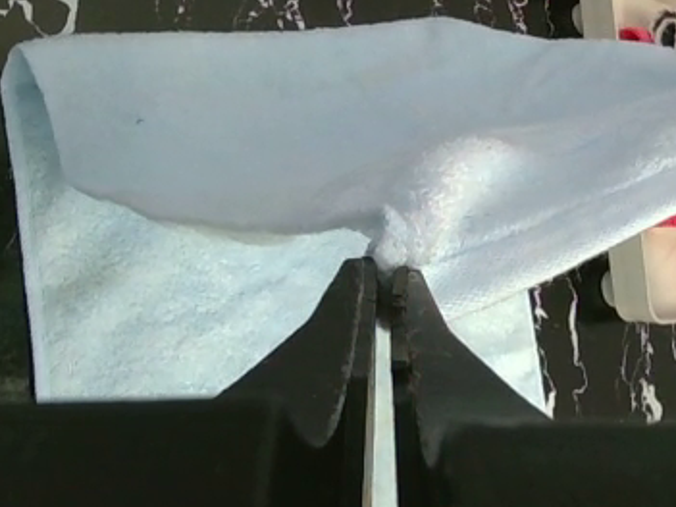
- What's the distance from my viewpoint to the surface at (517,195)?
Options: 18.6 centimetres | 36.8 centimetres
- 18.6 centimetres
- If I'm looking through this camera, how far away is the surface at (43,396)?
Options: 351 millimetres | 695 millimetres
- 351 millimetres
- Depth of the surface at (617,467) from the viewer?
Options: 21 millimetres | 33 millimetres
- 33 millimetres
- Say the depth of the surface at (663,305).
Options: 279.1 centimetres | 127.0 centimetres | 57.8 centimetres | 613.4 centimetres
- 57.8 centimetres
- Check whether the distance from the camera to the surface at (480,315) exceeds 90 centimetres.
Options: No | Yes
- No
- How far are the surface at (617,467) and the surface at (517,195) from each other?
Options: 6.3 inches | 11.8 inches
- 6.3 inches
